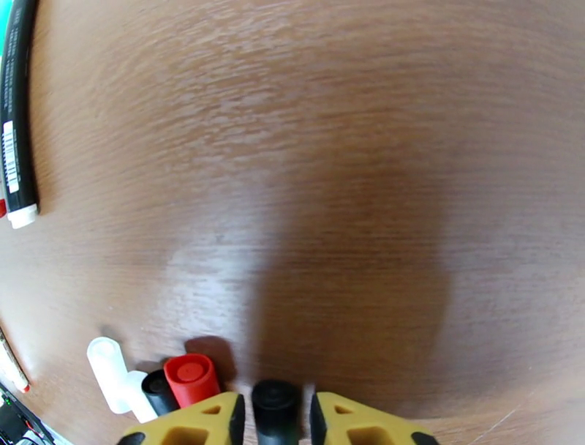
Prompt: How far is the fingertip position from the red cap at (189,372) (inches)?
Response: 1.3 inches from the fingertips.

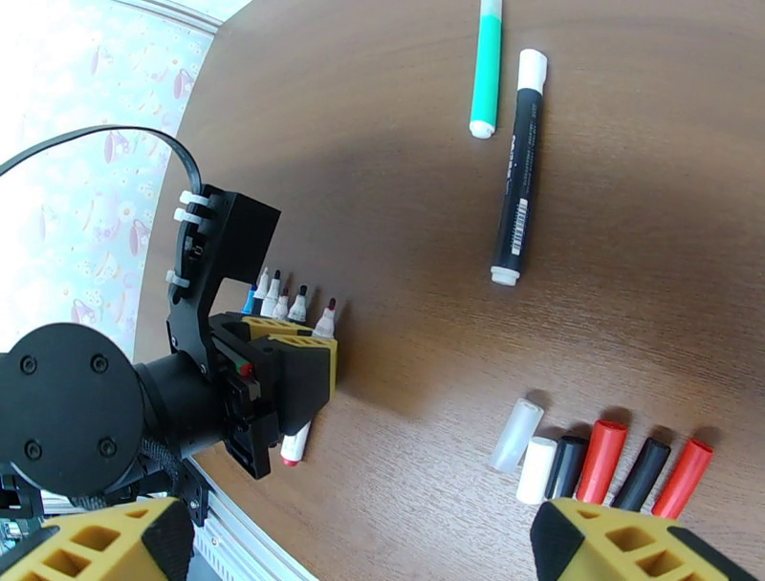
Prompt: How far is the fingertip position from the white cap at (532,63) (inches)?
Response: 9.3 inches from the fingertips.

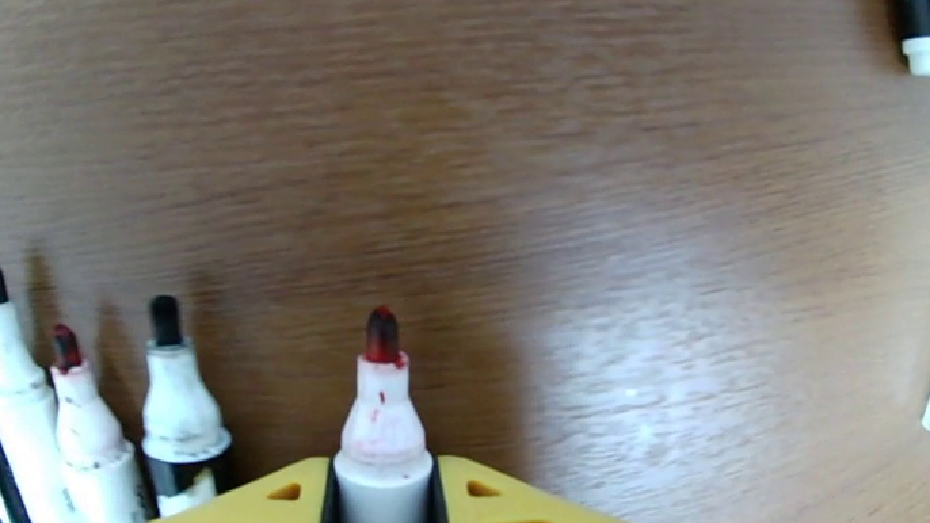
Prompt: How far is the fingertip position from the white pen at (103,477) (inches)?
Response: 2.1 inches from the fingertips.

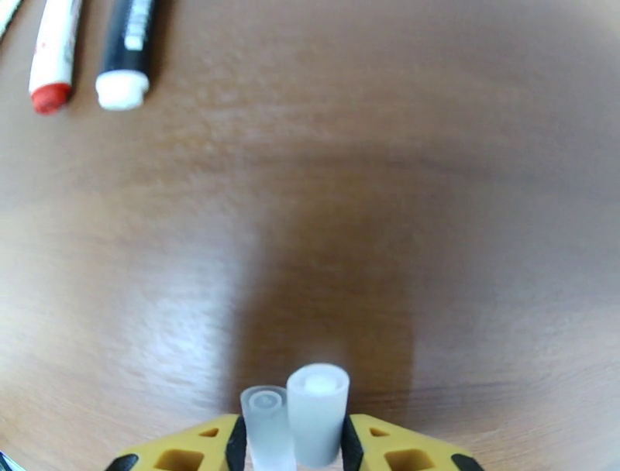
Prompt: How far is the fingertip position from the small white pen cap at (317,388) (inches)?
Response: 0.7 inches from the fingertips.

